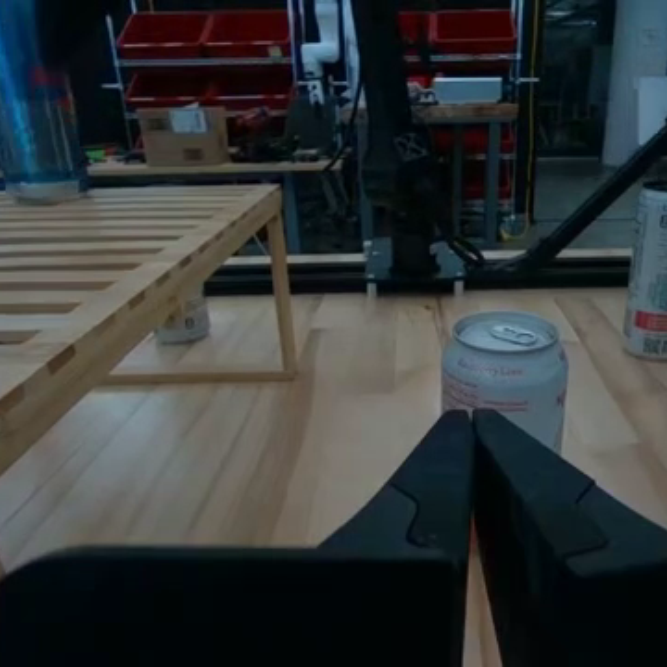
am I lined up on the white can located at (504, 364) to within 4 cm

no

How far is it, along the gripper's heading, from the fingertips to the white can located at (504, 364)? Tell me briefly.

16.7 cm more.

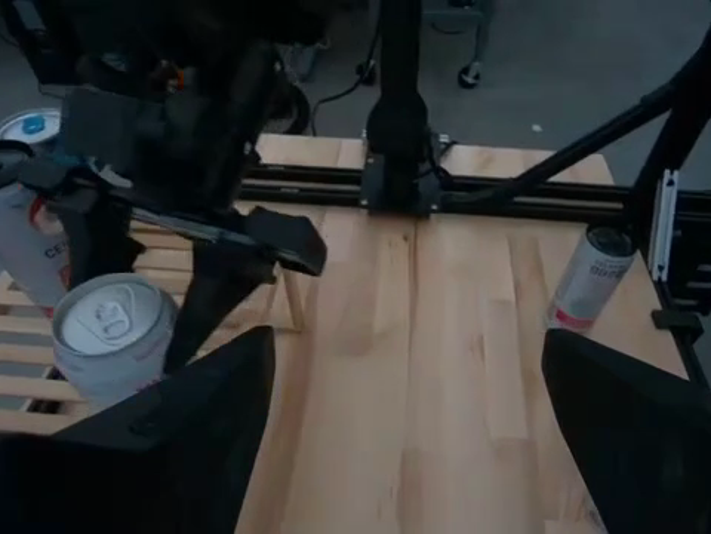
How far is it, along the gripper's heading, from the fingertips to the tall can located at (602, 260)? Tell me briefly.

37.4 cm more.

